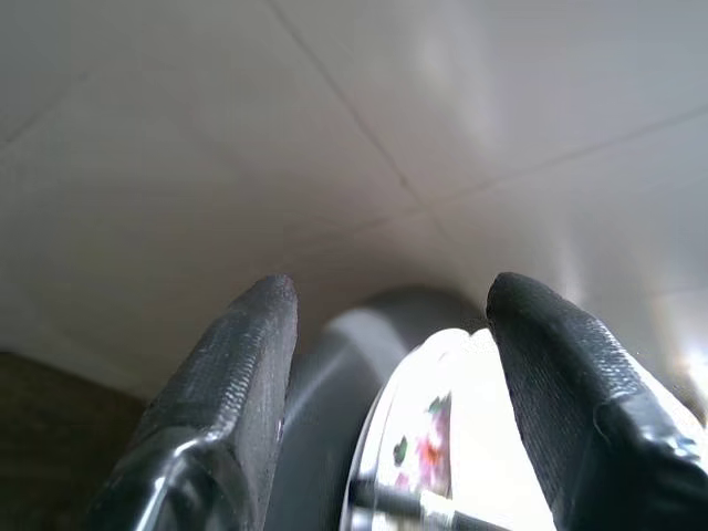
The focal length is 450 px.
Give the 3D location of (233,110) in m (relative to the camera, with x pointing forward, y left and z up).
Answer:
(0.271, 0.072, 0.090)

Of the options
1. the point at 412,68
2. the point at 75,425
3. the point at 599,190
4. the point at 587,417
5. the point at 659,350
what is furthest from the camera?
the point at 75,425

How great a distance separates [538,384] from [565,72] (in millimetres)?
205

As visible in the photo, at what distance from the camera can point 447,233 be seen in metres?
0.35

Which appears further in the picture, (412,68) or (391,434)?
(412,68)

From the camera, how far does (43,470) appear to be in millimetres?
828

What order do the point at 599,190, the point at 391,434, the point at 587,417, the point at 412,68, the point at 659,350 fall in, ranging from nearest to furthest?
the point at 587,417 < the point at 391,434 < the point at 412,68 < the point at 599,190 < the point at 659,350

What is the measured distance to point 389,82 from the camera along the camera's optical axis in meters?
0.24

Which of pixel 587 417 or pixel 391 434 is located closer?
pixel 587 417

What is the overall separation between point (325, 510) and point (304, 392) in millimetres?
49

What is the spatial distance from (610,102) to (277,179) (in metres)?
0.21

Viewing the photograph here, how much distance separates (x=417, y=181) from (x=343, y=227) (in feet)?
0.26

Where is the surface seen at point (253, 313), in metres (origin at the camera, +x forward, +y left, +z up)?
(0.076, 0.017, -0.009)

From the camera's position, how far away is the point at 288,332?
8.7 cm

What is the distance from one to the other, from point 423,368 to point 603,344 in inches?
5.55

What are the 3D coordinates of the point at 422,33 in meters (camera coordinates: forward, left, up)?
(0.218, -0.033, 0.109)

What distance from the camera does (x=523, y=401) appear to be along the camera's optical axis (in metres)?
0.08

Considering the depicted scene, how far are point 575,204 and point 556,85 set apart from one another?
0.330 ft

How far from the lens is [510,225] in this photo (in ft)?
1.09

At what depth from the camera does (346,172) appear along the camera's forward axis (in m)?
0.31

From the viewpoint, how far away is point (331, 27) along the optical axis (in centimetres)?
22.1

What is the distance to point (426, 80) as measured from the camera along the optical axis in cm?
23.9

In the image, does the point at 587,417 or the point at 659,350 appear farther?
the point at 659,350
